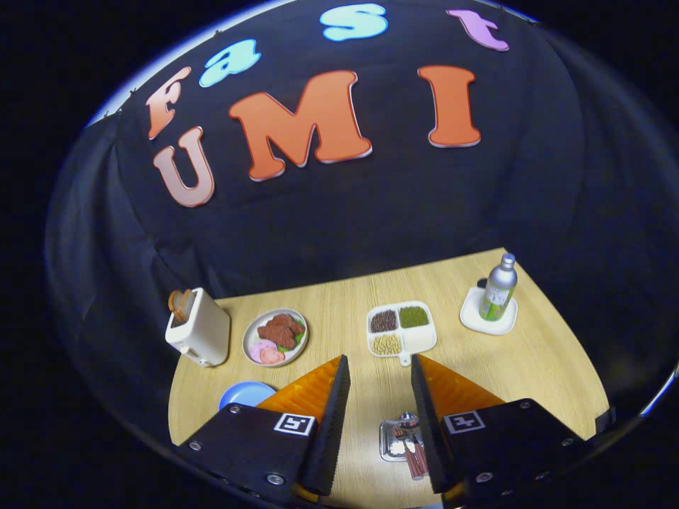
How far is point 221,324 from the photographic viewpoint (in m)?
0.61

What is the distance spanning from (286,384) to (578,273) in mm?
1044

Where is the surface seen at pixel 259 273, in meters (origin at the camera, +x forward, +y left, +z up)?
(0.867, 0.316, -0.080)

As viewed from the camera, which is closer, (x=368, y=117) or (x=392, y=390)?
(x=392, y=390)

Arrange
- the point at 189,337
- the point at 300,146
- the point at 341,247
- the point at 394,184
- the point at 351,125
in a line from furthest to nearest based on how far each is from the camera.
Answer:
the point at 341,247
the point at 394,184
the point at 300,146
the point at 351,125
the point at 189,337

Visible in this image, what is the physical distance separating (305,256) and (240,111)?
1.902ft

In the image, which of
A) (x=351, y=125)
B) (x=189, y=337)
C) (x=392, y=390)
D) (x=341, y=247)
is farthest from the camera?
(x=341, y=247)

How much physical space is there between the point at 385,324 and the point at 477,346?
21.5 cm

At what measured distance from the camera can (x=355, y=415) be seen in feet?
1.10

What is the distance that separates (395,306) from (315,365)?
9.87 inches

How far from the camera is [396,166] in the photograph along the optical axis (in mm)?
560

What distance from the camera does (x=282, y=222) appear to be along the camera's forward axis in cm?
71.1

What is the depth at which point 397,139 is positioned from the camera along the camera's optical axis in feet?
1.67

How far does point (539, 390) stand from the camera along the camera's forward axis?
22.5cm

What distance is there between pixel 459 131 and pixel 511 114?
0.600 ft

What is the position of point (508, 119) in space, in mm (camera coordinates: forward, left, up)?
(396, -428, 442)

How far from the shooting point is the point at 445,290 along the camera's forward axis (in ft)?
1.79

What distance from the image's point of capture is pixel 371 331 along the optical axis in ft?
1.62

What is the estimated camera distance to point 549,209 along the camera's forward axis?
523mm

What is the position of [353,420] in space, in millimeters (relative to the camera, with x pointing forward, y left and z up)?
(324, -7, -353)

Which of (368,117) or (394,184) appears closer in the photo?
(368,117)

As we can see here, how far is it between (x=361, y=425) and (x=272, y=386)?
0.763 feet

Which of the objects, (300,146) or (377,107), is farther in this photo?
(300,146)
